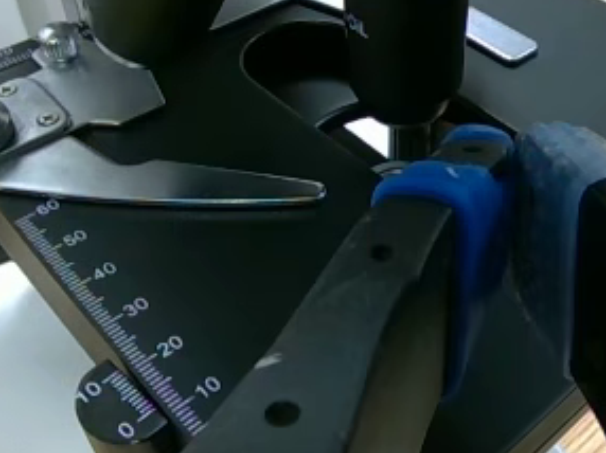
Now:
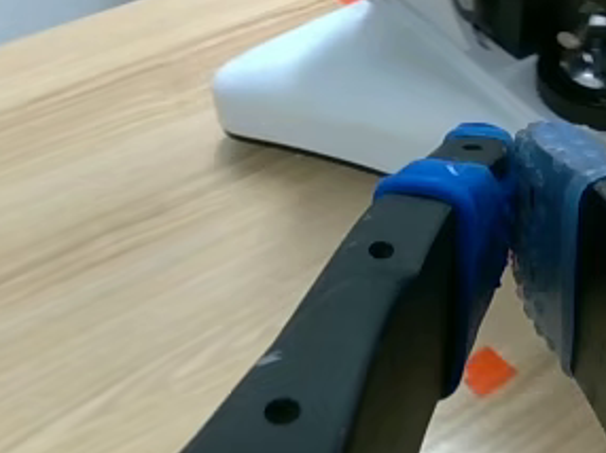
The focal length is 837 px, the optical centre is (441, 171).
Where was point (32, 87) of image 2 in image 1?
out of view
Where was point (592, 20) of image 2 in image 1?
hidden
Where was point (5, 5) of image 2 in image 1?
out of view
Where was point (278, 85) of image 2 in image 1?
out of view
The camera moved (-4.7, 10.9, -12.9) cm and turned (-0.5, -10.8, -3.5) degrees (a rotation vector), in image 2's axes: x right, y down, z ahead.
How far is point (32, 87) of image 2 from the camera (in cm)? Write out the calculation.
Same point in image 1: out of view, so can't triangulate
Estimated depth: about 51.7 cm
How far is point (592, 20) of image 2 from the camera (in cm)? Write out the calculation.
Same point in image 1: hidden, so can't triangulate
Estimated depth: about 35.8 cm
